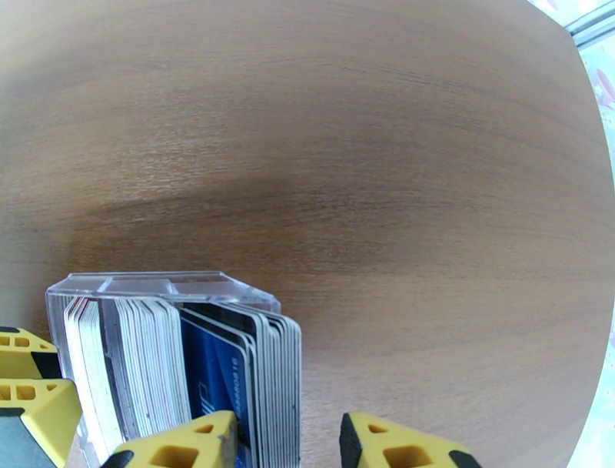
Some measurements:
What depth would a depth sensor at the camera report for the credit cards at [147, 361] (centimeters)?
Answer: 9.8 centimetres
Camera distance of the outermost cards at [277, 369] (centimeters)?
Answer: 8.9 centimetres
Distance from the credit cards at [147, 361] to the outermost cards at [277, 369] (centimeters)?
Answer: 4.7 centimetres
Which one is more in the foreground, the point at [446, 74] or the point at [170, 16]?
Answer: the point at [170, 16]
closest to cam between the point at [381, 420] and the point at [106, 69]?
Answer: the point at [381, 420]
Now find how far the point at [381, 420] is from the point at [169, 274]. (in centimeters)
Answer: 12.3 centimetres
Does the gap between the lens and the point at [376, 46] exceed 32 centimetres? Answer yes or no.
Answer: no
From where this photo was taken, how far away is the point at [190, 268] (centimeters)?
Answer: 15.9 centimetres
